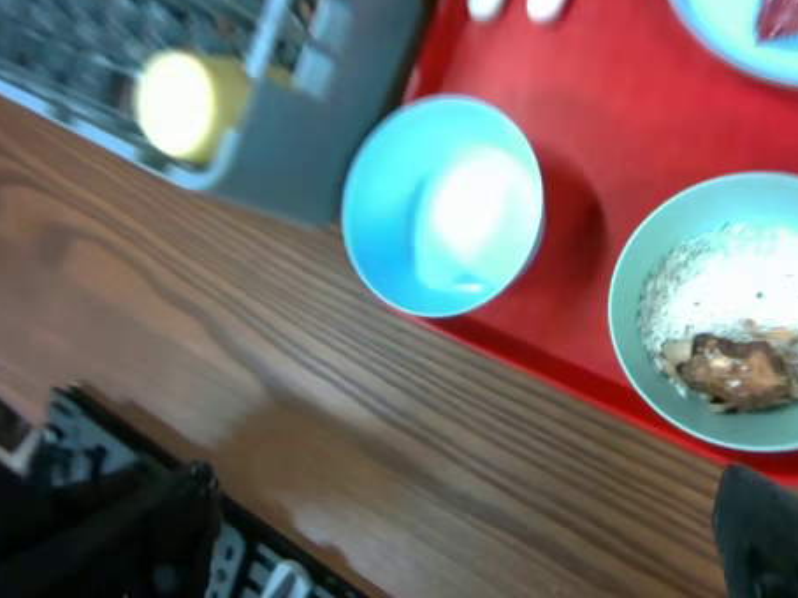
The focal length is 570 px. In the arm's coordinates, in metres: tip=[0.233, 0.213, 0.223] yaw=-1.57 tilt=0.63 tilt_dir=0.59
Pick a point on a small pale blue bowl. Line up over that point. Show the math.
Small pale blue bowl: pixel (433, 275)
Spot straight below the gripper: (627, 378)
Error right in the picture ~ -0.116 m
Error up in the picture ~ 0.058 m
Picture right, in the arm's axes = (cos(yaw), sin(yaw)) = (cos(-1.57), sin(-1.57)) = (0.001, -1.000)
Picture up, in the arm's axes = (-sin(yaw), cos(yaw)) = (1.000, 0.001)
Move = error right * picture right + error up * picture up = -0.116 * (0.001, -1.000) + 0.058 * (1.000, 0.001) = (0.058, 0.116) m
New position = tip + move = (0.233, 0.213) + (0.058, 0.116) = (0.291, 0.329) m
Distance to move = sqrt(0.058**2 + 0.116**2) = 0.130 m
Lined up already (within 0.02 m)? 0.130 >= 0.02, so no
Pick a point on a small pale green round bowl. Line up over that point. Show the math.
Small pale green round bowl: pixel (761, 199)
Spot straight below the gripper: (627, 378)
Error right in the picture ~ 0.065 m
Error up in the picture ~ 0.086 m
Picture right, in the arm's axes = (cos(yaw), sin(yaw)) = (cos(-1.57), sin(-1.57)) = (0.001, -1.000)
Picture up, in the arm's axes = (-sin(yaw), cos(yaw)) = (1.000, 0.001)
Move = error right * picture right + error up * picture up = 0.065 * (0.001, -1.000) + 0.086 * (1.000, 0.001) = (0.086, -0.065) m
New position = tip + move = (0.233, 0.213) + (0.086, -0.065) = (0.319, 0.148) m
Distance to move = sqrt(0.086**2 + (-0.065)**2) = 0.108 m
Lined up already (within 0.02 m)? 0.108 >= 0.02, so no
